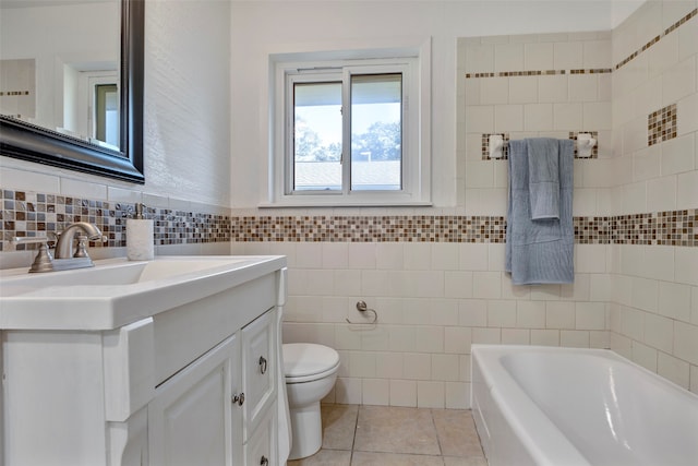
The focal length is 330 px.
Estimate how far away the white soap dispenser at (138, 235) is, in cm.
107.4
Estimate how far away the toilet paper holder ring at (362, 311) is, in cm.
189.5
